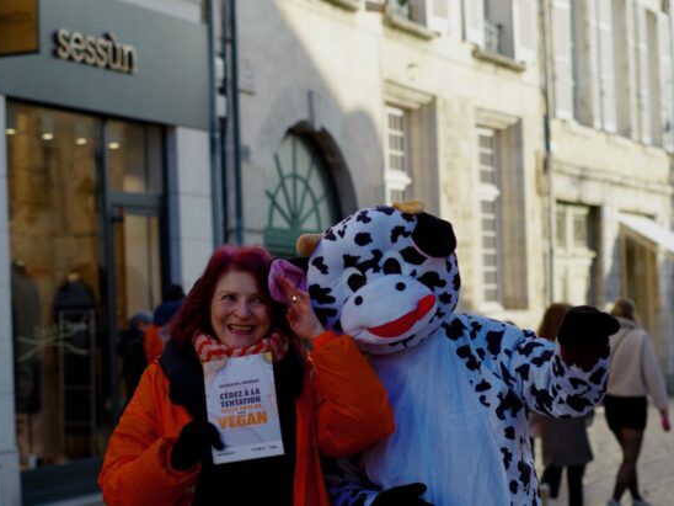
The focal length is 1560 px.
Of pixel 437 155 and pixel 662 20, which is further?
pixel 662 20

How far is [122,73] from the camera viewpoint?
43.2 ft

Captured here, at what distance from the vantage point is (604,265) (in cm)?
2560

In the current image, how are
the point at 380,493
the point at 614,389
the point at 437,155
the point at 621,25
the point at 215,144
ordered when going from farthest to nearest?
the point at 621,25 → the point at 437,155 → the point at 215,144 → the point at 614,389 → the point at 380,493

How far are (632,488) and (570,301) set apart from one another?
13080 mm

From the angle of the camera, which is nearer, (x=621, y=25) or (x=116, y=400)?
(x=116, y=400)

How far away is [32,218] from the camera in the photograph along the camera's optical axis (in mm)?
12156

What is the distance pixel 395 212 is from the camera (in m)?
4.36

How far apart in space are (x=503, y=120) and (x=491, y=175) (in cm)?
83

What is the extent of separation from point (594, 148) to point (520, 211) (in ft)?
13.0

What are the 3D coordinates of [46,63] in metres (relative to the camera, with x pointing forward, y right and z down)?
(12.19, -2.27, -1.48)

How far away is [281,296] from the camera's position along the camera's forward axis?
4.36 metres

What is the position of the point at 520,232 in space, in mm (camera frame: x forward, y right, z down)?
(22078, 2609, -297)

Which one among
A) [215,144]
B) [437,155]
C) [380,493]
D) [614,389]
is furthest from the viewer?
[437,155]

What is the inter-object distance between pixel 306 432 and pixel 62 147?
8.71m

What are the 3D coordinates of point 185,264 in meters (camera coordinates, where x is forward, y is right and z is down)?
(14.02, -1.37, 0.10)

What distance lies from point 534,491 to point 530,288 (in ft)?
58.7

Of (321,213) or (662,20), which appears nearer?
(321,213)

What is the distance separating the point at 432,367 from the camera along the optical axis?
4.24 metres

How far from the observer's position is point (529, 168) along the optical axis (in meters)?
22.3

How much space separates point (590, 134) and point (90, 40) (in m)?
14.0

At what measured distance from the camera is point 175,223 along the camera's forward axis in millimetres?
14017

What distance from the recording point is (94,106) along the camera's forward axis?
12747 mm
